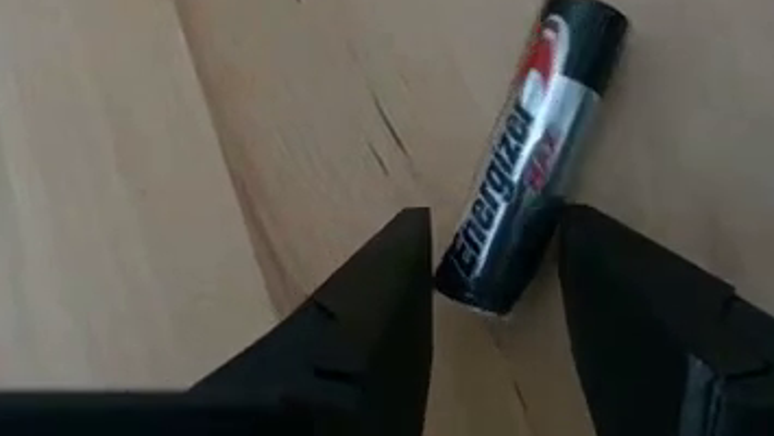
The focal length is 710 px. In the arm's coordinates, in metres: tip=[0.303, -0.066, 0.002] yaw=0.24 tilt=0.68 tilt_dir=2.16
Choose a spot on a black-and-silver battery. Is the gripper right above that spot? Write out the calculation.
Black-and-silver battery: pixel (489, 264)
Spot straight below the gripper: (488, 240)
Gap right in the image ~ 0.001 m
Gap up in the image ~ -0.003 m
Image right, in the arm's axes = (cos(yaw), sin(yaw)) = (cos(0.24), sin(0.24)) = (0.971, 0.238)
Image up, in the arm's axes = (-sin(yaw), cos(yaw)) = (-0.238, 0.971)
Move = gap right * image right + gap up * image up = 0.001 * (0.971, 0.238) + (-0.003) * (-0.238, 0.971) = (0.002, -0.003) m
Target = tip + move = (0.303, -0.066) + (0.002, -0.003) = (0.305, -0.069) m
Length of the move = sqrt(0.002**2 + (-0.003)**2) = 0.004 m
Lined up (within 0.02 m)? 0.004 < 0.02, so yes
